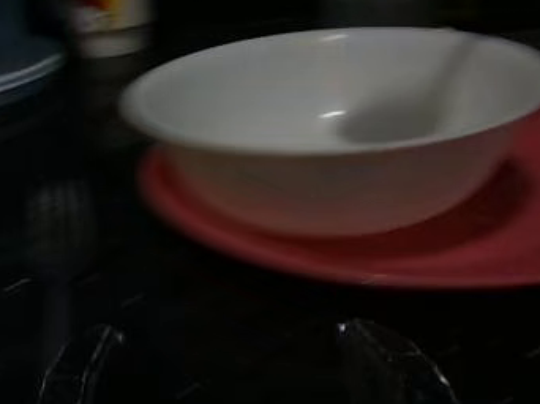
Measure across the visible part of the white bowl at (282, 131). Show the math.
True span ≈ 12.5 cm
Opposite edges: (144, 131), (512, 131)
Span in the image = 512 - 144 = 368 px
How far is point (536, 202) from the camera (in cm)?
25.5
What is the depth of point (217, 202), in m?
0.243
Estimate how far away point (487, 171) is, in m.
0.223
